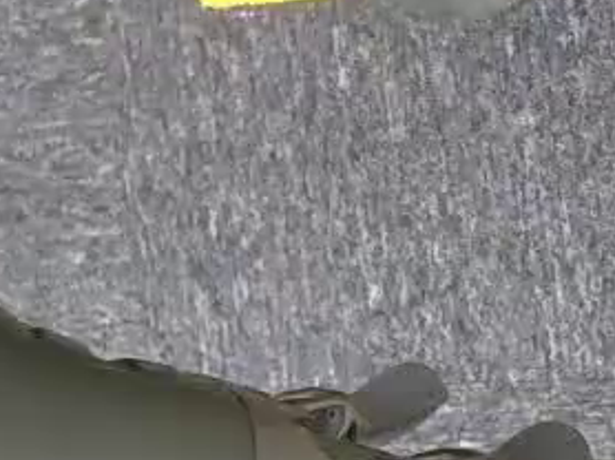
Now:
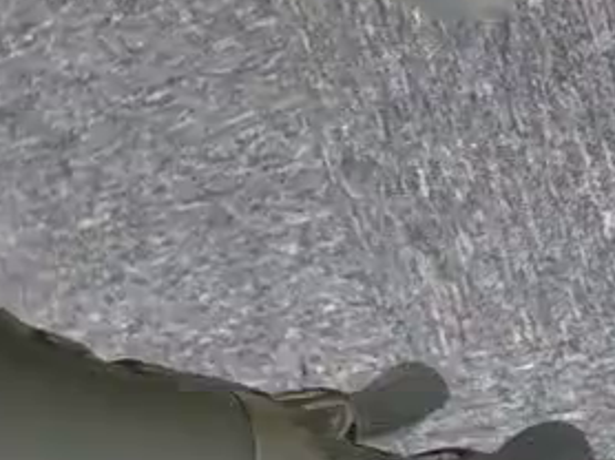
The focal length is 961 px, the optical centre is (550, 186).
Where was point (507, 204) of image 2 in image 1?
[286, 259]
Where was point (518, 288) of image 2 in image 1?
[283, 337]
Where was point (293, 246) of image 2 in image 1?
[79, 256]
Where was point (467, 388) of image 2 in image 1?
hidden
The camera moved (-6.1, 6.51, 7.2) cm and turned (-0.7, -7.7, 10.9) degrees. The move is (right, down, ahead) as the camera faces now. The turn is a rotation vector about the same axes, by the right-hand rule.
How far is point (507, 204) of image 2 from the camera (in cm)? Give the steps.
Match in image 1: (286, 259)
Lens distortion: small
Without the rotation = (286, 259) rotated by (0.7, 7.7, -10.9) degrees = (437, 281)
Disparity in y = 281 − 204 = 77 px
Pixels from centre = 281 − 186 = 95 px
Depth = (focal length × move down − pixels from centre × move ahead) / disparity = (961 × 6.51 − 95 × 7.2) / 77 = (6256.11 − 684) / 77 = 5572.11 / 77 = 72.4 cm
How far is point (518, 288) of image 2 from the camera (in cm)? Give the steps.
Match in image 1: (283, 337)
Lens distortion: small
Without the rotation = (283, 337) rotated by (0.7, 7.7, -10.9) degrees = (449, 356)
Disparity in x = 449 − 518 = -69 px
Pixels from centre = 449 − 550 = -101 px
Depth = (focal length × move right − pixels from centre × move ahead) / disparity = (961 × (-6.1) − (-101) × 7.2) / (-69) = (-5862.1 − (-727.2)) / (-69) = -5134.9 / (-69) = 74.4 cm
